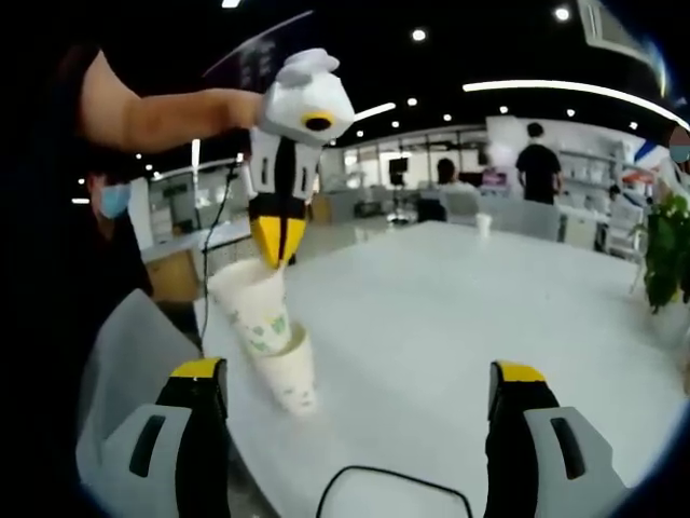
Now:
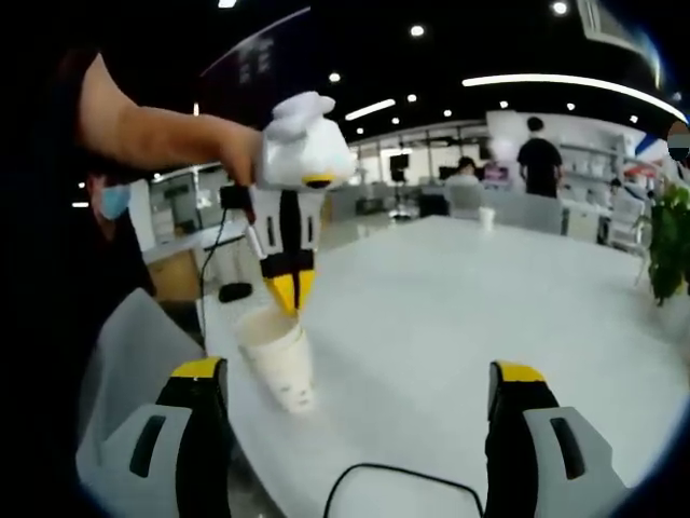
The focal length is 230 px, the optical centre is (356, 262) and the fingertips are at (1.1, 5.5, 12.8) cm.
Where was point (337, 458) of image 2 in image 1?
[336, 460]
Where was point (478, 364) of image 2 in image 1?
[474, 368]
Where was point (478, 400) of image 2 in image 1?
[477, 404]
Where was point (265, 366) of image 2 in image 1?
[267, 365]
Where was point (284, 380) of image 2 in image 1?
[287, 382]
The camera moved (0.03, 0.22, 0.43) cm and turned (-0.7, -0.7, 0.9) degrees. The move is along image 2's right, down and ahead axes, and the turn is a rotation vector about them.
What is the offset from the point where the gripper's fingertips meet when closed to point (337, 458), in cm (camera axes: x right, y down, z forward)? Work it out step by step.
Match in image 1: (336, 460)
Lens distortion: too large to triangulate
Depth ≈ 16.6 cm
Right of the camera ≈ -1.8 cm
Down from the camera ≈ 19.5 cm
Offset = (right, down, depth) - fingertips = (-1.8, 19.5, 16.6) - (1.1, 5.5, 12.8) = (-2.9, 14.0, 3.8) cm
Between the fingers? no
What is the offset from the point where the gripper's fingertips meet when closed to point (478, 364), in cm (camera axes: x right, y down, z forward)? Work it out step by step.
Match in image 1: (474, 368)
Lens distortion: too large to triangulate
Depth ≈ 25.9 cm
Right of the camera ≈ 16.6 cm
Down from the camera ≈ 13.9 cm
Offset = (right, down, depth) - fingertips = (16.6, 13.9, 25.9) - (1.1, 5.5, 12.8) = (15.5, 8.4, 13.1) cm
Between the fingers? no
